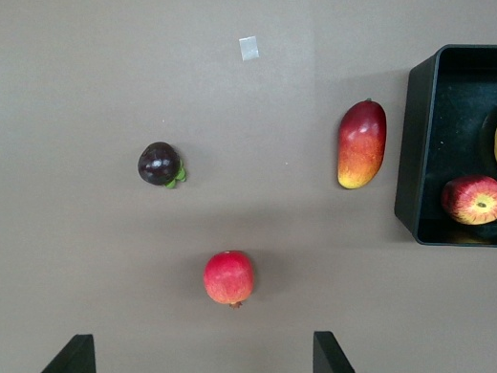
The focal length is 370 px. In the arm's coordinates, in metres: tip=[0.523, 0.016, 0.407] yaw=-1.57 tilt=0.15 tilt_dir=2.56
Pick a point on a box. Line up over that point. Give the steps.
Box: pixel (413, 140)
Spot straight below the gripper: (245, 184)
Gap right in the picture ~ 0.226 m
Gap up in the picture ~ 0.067 m
Picture right, in the arm's axes = (cos(yaw), sin(yaw)) = (cos(-1.57), sin(-1.57)) = (0.001, -1.000)
Picture up, in the arm's axes = (-sin(yaw), cos(yaw)) = (1.000, 0.001)
Move = gap right * picture right + gap up * picture up = 0.226 * (0.001, -1.000) + 0.067 * (1.000, 0.001) = (0.067, -0.226) m
Goal = tip + move = (0.523, 0.016) + (0.067, -0.226) = (0.590, -0.210) m
Length of the move = sqrt(0.067**2 + (-0.226)**2) = 0.236 m
Already lined up (within 0.02 m)? 0.236 >= 0.02, so no
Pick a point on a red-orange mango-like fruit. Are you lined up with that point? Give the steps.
Red-orange mango-like fruit: pixel (360, 143)
Spot straight below the gripper: (245, 184)
Gap right in the picture ~ 0.156 m
Gap up in the picture ~ 0.063 m
Picture right, in the arm's axes = (cos(yaw), sin(yaw)) = (cos(-1.57), sin(-1.57)) = (0.001, -1.000)
Picture up, in the arm's axes = (-sin(yaw), cos(yaw)) = (1.000, 0.001)
Move = gap right * picture right + gap up * picture up = 0.156 * (0.001, -1.000) + 0.063 * (1.000, 0.001) = (0.063, -0.156) m
Goal = tip + move = (0.523, 0.016) + (0.063, -0.156) = (0.586, -0.140) m
Length of the move = sqrt(0.063**2 + (-0.156)**2) = 0.168 m
Lined up (within 0.02 m)? 0.168 >= 0.02, so no
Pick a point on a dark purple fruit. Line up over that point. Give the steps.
Dark purple fruit: pixel (158, 164)
Spot straight below the gripper: (245, 184)
Gap right in the picture ~ -0.117 m
Gap up in the picture ~ 0.039 m
Picture right, in the arm's axes = (cos(yaw), sin(yaw)) = (cos(-1.57), sin(-1.57)) = (0.001, -1.000)
Picture up, in the arm's axes = (-sin(yaw), cos(yaw)) = (1.000, 0.001)
Move = gap right * picture right + gap up * picture up = -0.117 * (0.001, -1.000) + 0.039 * (1.000, 0.001) = (0.039, 0.117) m
Goal = tip + move = (0.523, 0.016) + (0.039, 0.117) = (0.562, 0.133) m
Length of the move = sqrt(0.039**2 + 0.117**2) = 0.123 m
Already lined up (within 0.02 m)? 0.123 >= 0.02, so no
